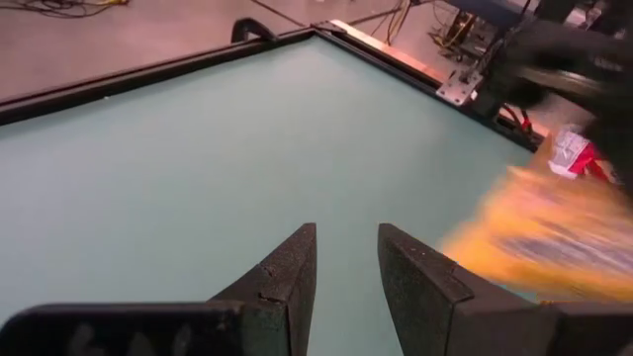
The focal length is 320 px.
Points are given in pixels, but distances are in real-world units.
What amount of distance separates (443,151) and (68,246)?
0.46 metres

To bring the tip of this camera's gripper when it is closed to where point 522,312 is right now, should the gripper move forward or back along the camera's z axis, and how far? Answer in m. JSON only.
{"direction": "back", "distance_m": 0.069}

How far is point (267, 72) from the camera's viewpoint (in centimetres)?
51.1

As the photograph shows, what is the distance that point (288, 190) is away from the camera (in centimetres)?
34.4

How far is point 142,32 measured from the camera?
2.29 metres

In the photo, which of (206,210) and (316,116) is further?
(316,116)

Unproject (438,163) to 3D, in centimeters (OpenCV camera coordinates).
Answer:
(17.0, -2.5, 45.6)

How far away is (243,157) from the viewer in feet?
1.18

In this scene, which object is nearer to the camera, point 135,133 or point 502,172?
point 135,133

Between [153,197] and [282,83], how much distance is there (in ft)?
0.93

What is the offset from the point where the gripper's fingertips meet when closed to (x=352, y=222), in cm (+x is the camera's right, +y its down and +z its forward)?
(2.5, 2.3, 22.6)

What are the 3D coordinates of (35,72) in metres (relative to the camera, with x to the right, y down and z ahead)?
(-1.519, -0.583, 1.697)

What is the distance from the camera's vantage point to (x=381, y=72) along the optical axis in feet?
2.06

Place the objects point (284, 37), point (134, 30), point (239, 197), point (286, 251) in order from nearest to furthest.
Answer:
1. point (286, 251)
2. point (239, 197)
3. point (284, 37)
4. point (134, 30)

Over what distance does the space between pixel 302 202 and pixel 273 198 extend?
0.03 m

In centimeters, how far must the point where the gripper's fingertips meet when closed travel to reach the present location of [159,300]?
19.0

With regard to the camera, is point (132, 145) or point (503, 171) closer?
point (132, 145)

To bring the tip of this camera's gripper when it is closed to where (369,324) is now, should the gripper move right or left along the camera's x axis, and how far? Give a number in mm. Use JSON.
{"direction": "right", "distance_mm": 31}

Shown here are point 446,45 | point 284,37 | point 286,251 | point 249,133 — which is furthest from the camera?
point 446,45

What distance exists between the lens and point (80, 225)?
0.841ft

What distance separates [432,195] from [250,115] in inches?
10.04

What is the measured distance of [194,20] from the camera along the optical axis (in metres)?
2.63

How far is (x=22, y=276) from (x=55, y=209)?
6.0 cm

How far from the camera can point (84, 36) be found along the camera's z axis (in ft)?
6.75

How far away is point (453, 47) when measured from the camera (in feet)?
11.55

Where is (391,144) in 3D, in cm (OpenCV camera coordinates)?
(10.3, -5.2, 45.7)

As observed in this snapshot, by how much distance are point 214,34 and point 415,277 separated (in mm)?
2876
